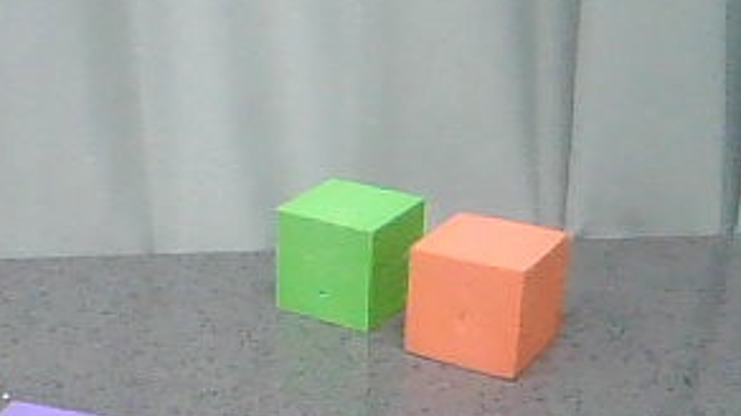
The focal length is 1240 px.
Is the strip of image to the left of the smoother block near (488, 272) wider than the strip to its right?
a: yes
b: no
Answer:
a: yes
To approach the smoother block near (488, 272), should a gripper at the image's centre head left or right in the picture?
a: right
b: left
Answer:
a: right
